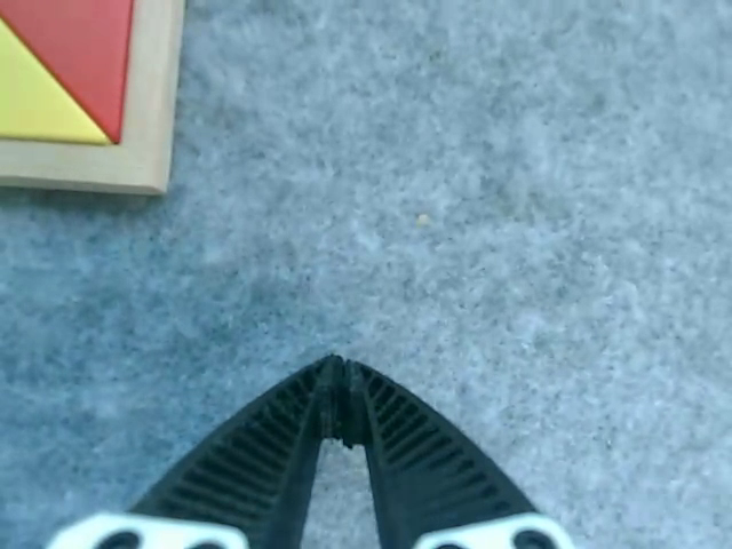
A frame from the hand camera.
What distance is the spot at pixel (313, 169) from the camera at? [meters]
0.14 m

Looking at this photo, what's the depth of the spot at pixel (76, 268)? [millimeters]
128 mm

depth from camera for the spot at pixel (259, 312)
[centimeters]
13 cm

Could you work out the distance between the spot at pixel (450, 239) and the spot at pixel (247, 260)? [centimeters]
5 cm

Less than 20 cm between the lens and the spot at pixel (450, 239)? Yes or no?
yes

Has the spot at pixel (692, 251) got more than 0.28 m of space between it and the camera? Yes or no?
no

